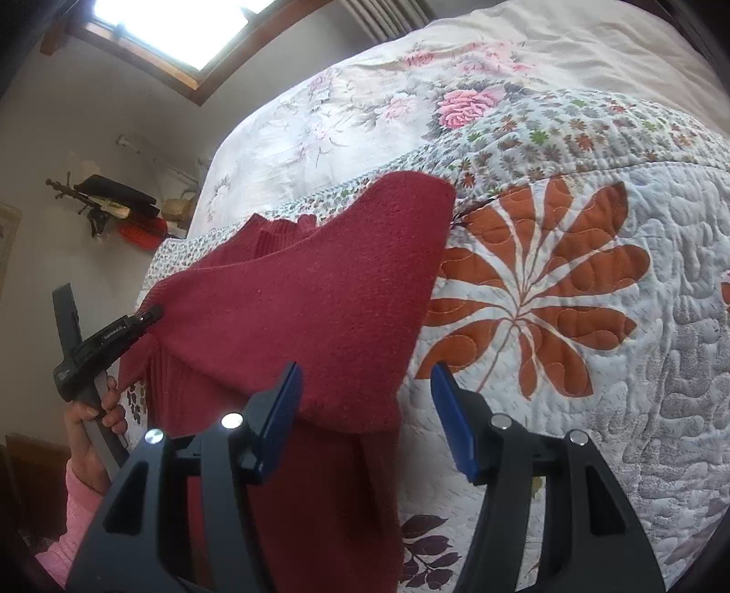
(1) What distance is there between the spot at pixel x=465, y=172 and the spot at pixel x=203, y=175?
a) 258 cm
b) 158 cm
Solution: a)
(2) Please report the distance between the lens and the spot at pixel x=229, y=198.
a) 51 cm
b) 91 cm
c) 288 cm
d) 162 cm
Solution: b)
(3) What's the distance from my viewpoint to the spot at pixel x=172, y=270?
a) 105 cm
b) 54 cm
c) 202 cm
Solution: b)
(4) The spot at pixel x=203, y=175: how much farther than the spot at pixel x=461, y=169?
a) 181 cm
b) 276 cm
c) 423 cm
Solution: a)
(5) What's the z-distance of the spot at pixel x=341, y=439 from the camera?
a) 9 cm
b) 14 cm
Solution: b)
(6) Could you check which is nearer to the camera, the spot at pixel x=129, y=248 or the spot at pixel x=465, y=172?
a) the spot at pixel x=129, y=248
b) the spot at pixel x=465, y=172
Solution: b)
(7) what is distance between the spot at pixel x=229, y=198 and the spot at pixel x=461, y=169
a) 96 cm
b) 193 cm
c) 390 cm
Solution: a)
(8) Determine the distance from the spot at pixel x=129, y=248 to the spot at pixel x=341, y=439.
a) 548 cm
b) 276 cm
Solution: b)
